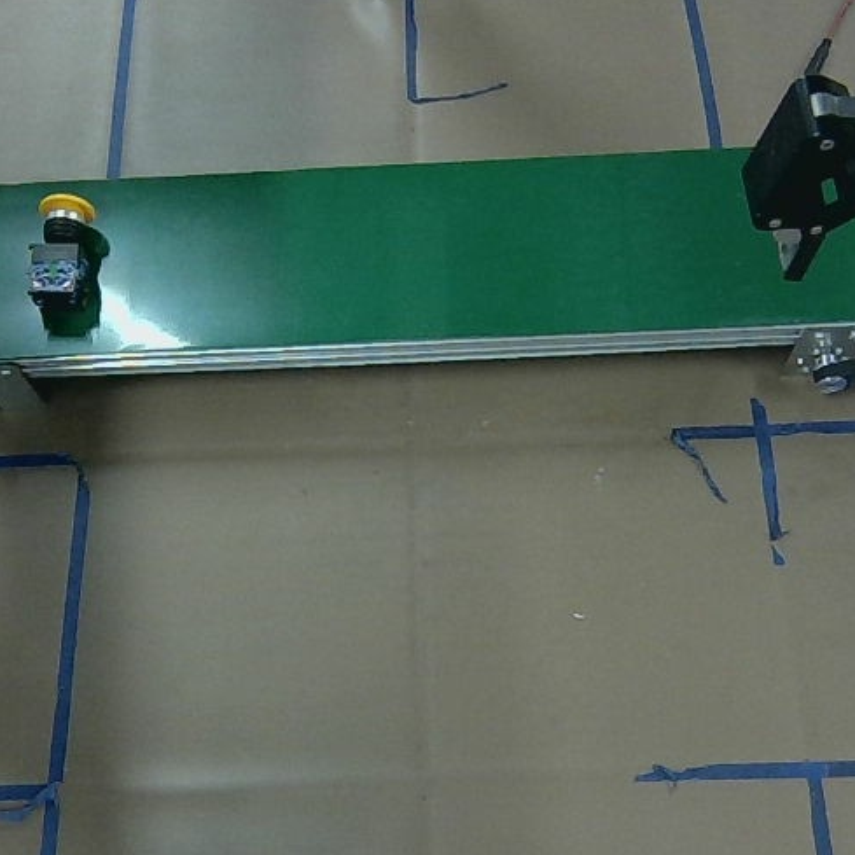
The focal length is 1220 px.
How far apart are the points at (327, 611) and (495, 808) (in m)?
0.172
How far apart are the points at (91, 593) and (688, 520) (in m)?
0.420
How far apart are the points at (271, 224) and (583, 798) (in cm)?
45.4
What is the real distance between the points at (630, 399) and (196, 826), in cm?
42.5
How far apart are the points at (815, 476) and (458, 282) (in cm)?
28.6
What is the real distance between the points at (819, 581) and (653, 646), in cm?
12.4
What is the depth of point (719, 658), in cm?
80.8
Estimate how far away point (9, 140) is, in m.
1.026
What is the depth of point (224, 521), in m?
0.869
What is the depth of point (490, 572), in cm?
84.1
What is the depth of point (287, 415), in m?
0.904
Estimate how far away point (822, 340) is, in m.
0.854
